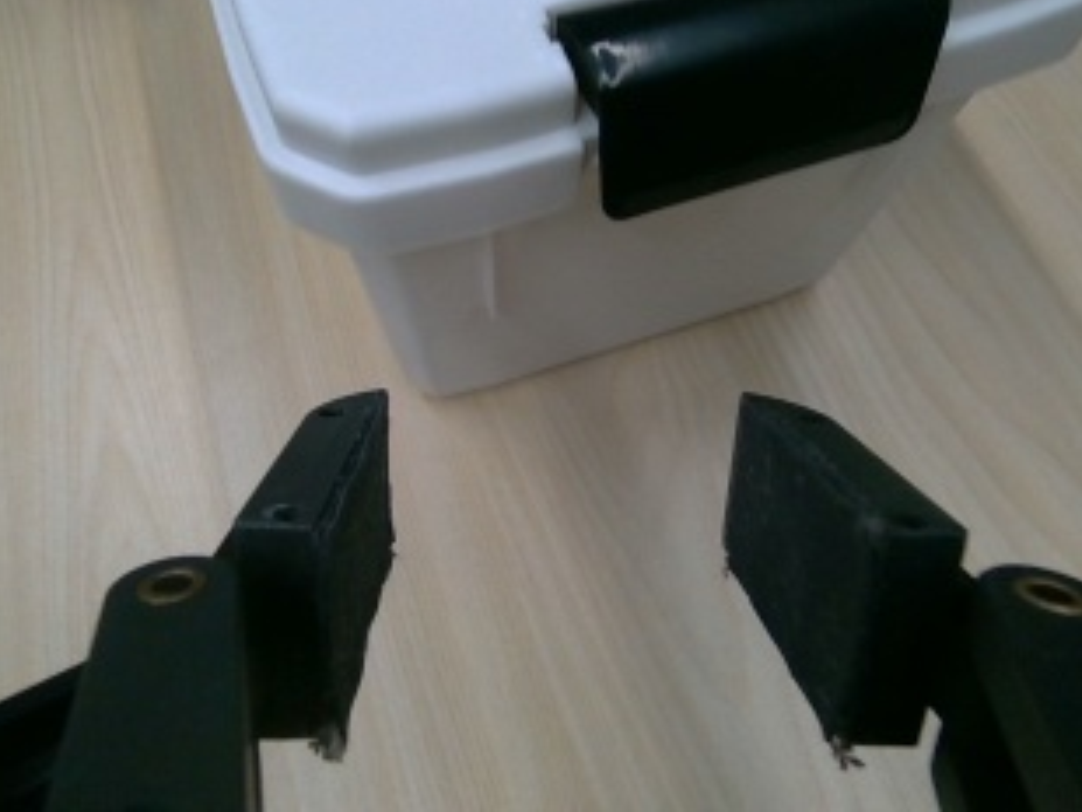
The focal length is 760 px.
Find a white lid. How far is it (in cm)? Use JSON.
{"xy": [421, 124], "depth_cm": 12.6}
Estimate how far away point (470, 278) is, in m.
0.183
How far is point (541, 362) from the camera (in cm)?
25.4
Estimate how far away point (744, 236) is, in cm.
21.3
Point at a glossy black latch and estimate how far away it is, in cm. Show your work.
Position in the image: (751, 71)
Edges: (596, 115), (946, 17)
Span in the image = √((946 − 596)² + (115 − 17)²) = 363 px
Real span ≈ 6.5 cm
Depth = focal length × real span / span in the image = 760 × 6.5 / 363 = 13.6 cm
